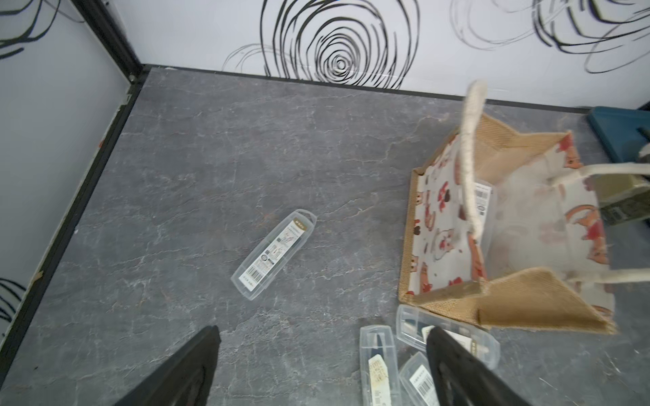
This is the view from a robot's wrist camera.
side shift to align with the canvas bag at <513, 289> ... right by 206 mm
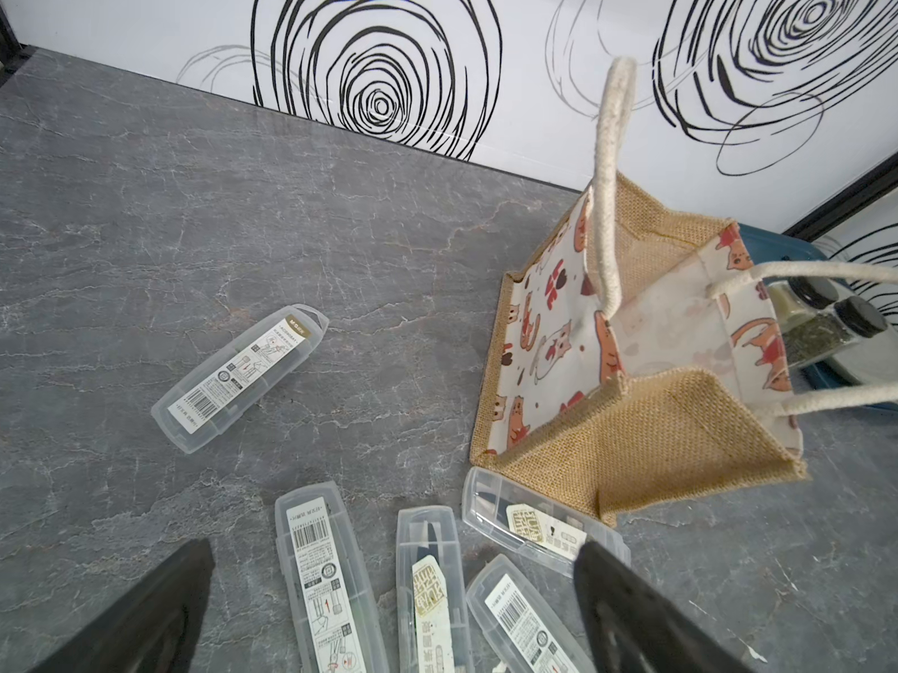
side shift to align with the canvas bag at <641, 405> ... right by 163 mm
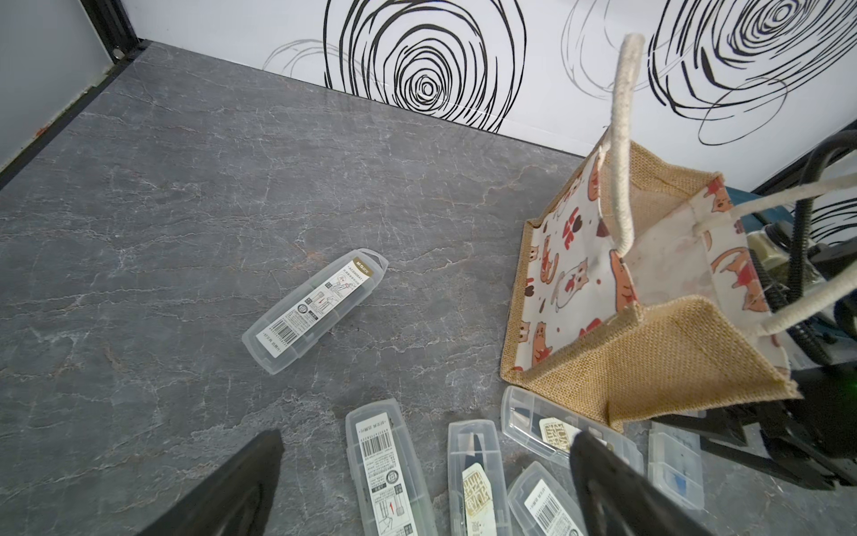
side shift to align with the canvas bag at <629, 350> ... right by 172 mm
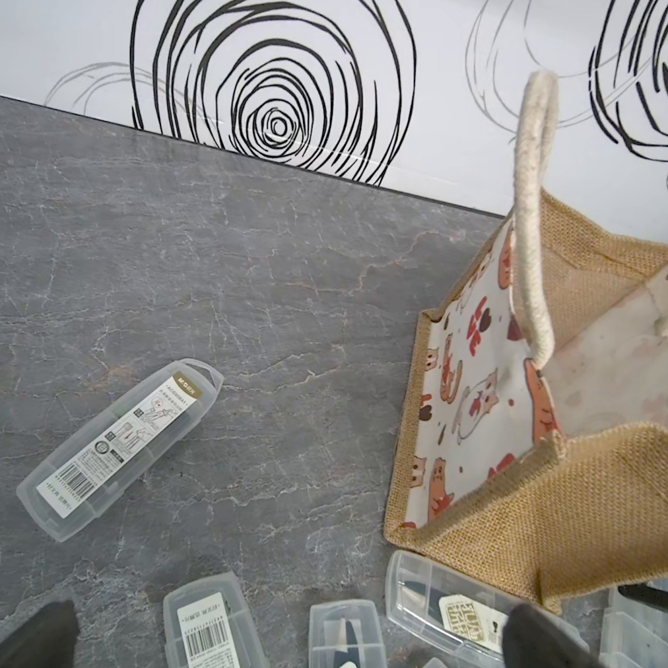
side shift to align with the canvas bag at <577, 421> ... right by 225 mm
